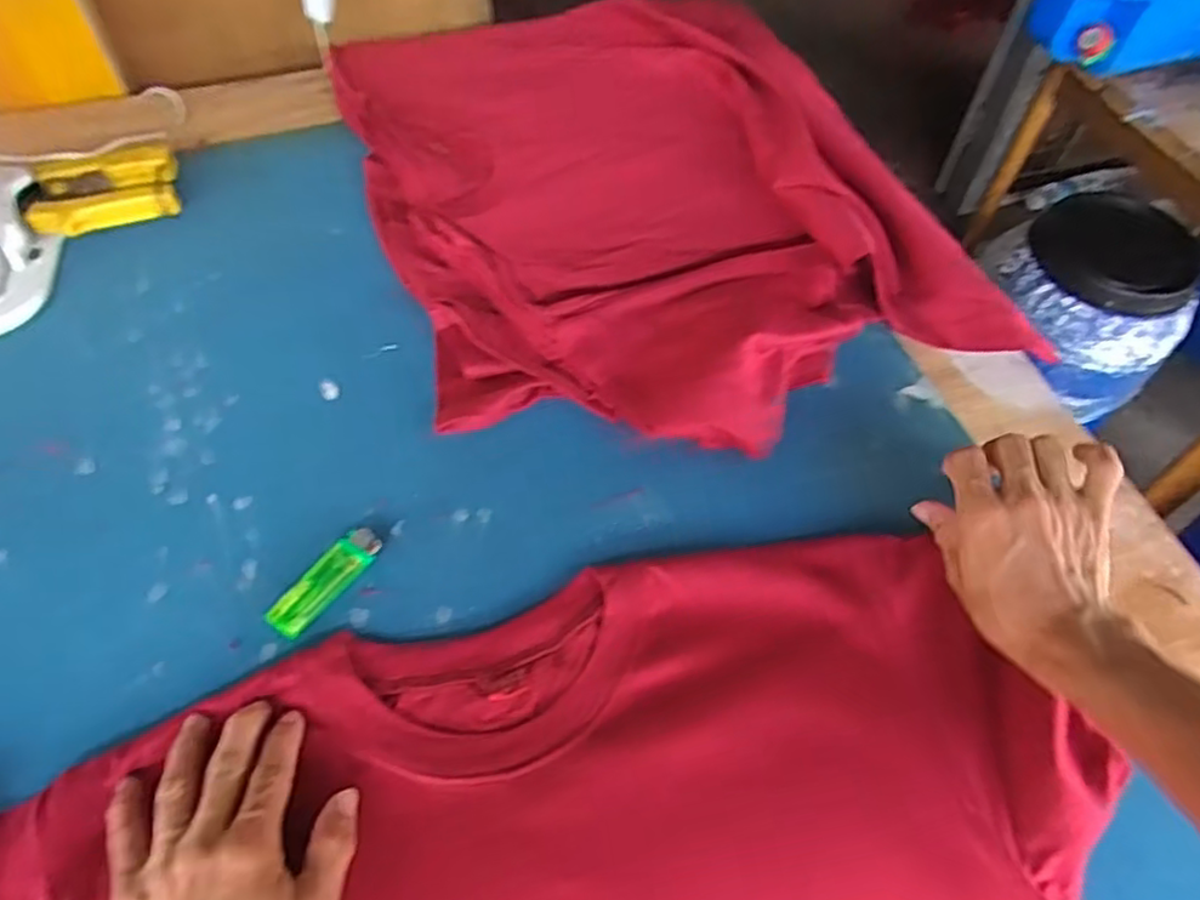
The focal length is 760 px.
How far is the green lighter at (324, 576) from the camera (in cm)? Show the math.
Opposite edges: (377, 529), (275, 631)
Real size ≈ 9.1 cm
Size in the image = √((377 − 275)² + (631 − 529)²) = 144 px
Distance from the camera = focal length × real size / size in the image = 760 × 9.1 / 144 = 48.0 cm
